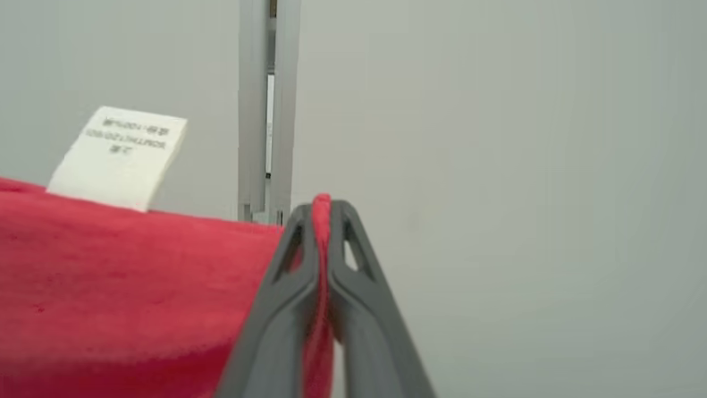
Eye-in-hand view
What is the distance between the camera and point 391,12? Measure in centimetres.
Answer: About 53.9 cm.
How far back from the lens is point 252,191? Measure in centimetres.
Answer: Depth: 61.3 cm.
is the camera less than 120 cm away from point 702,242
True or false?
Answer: True.
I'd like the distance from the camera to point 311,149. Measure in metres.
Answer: 0.584 m or so.
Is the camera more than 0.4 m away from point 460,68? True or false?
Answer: True.
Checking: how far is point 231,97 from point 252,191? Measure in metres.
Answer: approx 0.134 m
